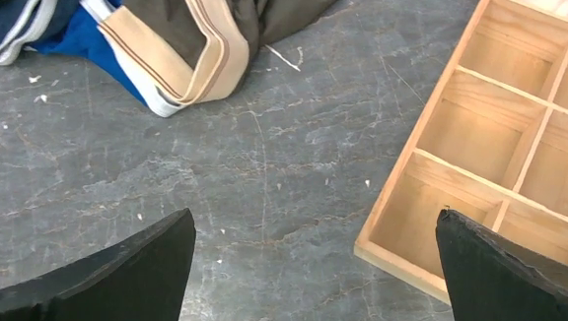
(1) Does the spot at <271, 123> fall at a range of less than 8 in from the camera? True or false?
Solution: false
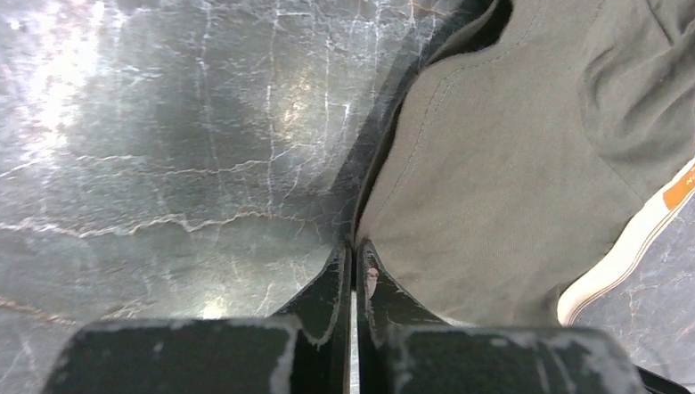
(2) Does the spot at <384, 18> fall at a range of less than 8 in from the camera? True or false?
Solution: true
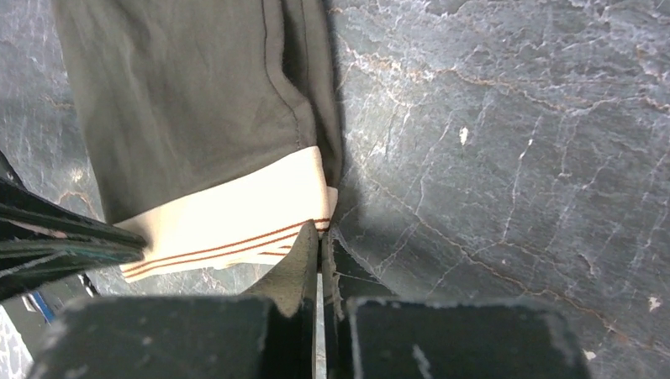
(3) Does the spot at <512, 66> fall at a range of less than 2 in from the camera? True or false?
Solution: false
